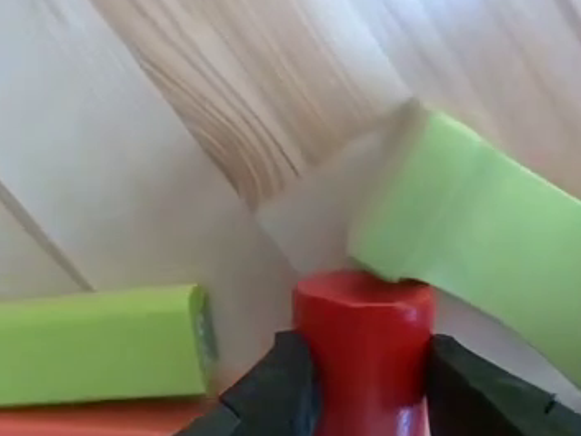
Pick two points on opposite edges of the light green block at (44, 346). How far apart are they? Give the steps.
Physical size ≈ 2.2 cm
Opposite edges: (41, 300), (49, 402)
Size in the image = sqrt((49 - 41)^2 + (402 - 300)^2) = 102 px
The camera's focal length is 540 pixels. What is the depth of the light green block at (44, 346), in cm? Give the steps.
Depth = focal length * physical size / size in the image = 540 * 2.2 / 102 = 11.6 cm
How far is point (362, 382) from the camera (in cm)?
9.5
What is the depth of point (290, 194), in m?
0.111
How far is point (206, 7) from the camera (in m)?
0.101
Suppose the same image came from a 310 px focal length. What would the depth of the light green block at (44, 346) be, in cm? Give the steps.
Depth = focal length * physical size / size in the image = 310 * 2.2 / 102 = 6.7 cm
